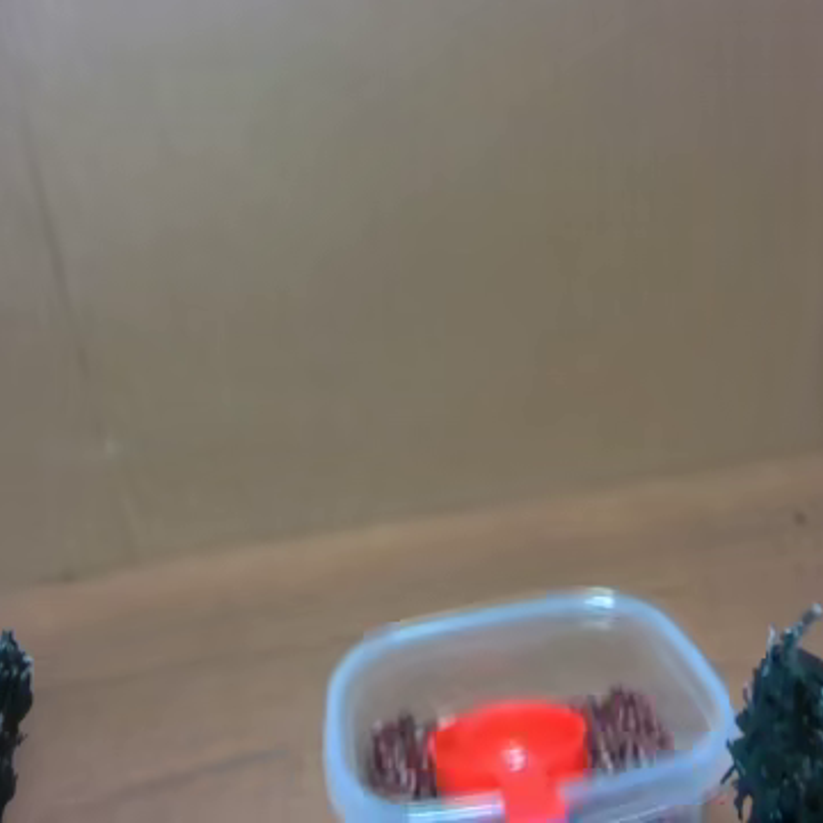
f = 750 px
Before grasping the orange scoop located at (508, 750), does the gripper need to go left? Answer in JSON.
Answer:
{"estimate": false}
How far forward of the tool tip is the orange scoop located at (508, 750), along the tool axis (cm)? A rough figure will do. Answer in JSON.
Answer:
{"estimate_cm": 16}
